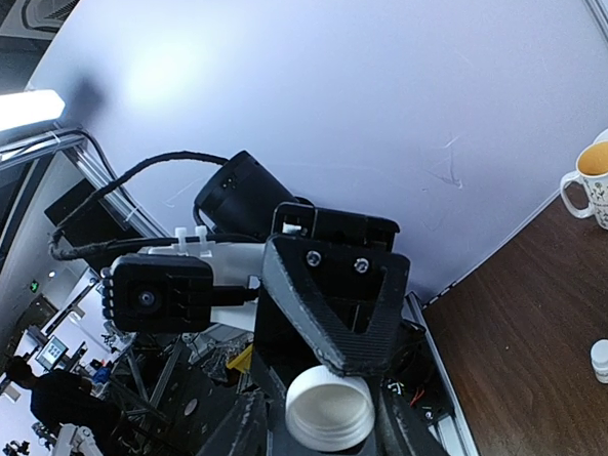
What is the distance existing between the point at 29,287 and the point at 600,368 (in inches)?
193.30

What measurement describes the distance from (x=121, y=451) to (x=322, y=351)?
2962mm

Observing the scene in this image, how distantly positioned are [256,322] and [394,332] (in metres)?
0.07

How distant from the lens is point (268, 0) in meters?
0.50

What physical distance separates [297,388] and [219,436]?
0.092 feet

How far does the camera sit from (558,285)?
432mm

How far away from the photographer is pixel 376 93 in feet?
1.84

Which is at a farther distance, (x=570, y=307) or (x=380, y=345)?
(x=570, y=307)

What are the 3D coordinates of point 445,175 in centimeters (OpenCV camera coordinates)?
(26.7, -9.9, 61.7)

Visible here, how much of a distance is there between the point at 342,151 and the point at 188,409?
312.9 centimetres

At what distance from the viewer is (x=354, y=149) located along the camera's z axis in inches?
23.67

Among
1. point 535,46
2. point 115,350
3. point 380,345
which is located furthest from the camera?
point 115,350

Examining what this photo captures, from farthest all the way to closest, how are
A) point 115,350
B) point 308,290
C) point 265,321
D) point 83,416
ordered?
point 115,350
point 83,416
point 265,321
point 308,290

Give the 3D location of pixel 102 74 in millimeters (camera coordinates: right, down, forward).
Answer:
(-386, -289, 541)

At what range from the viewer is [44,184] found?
137.40 inches

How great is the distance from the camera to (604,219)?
1.298 feet

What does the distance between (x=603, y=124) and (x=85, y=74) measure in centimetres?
109.9

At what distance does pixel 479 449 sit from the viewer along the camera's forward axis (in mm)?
349

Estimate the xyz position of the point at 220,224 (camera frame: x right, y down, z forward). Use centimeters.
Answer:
(-5.9, -0.2, 24.4)

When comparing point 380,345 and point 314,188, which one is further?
point 314,188

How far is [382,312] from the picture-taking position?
11.8cm

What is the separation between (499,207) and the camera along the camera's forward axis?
636 mm

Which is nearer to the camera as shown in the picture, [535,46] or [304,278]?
[304,278]
